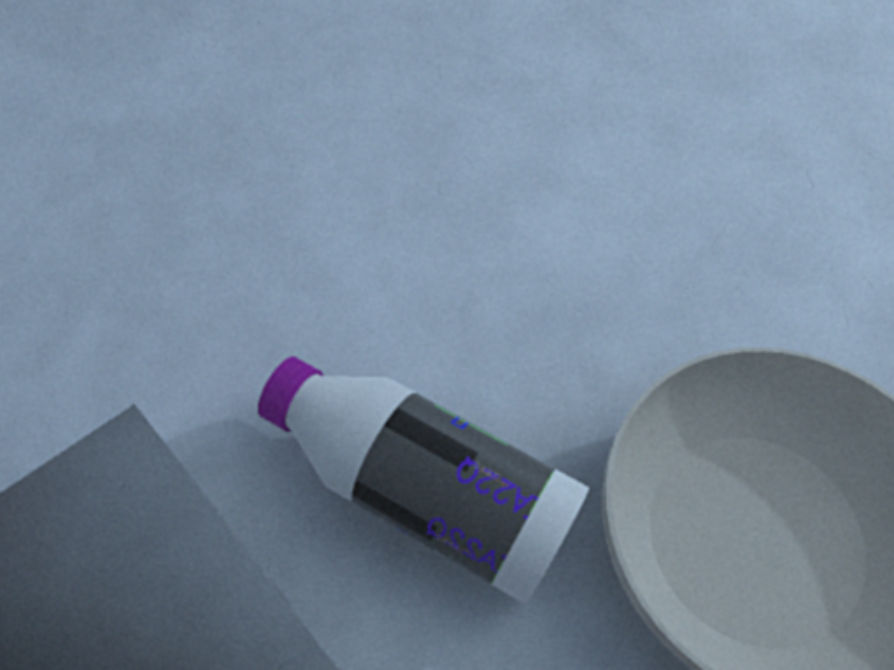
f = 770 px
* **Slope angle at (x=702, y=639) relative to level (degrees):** 32
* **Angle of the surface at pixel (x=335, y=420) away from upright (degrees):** 58
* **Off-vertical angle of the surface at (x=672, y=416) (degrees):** 48
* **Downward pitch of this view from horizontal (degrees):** 59
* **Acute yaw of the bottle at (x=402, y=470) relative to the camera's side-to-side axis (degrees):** 30
